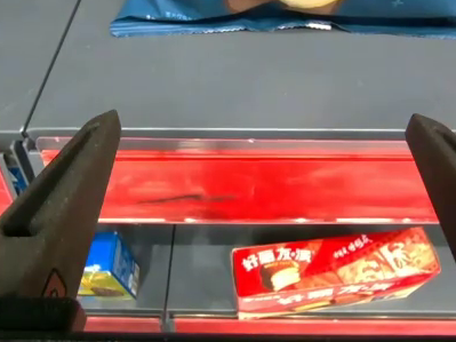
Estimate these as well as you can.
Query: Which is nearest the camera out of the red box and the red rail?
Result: The red rail.
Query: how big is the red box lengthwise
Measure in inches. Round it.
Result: 9 inches.
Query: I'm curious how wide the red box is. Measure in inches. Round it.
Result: 3 inches.
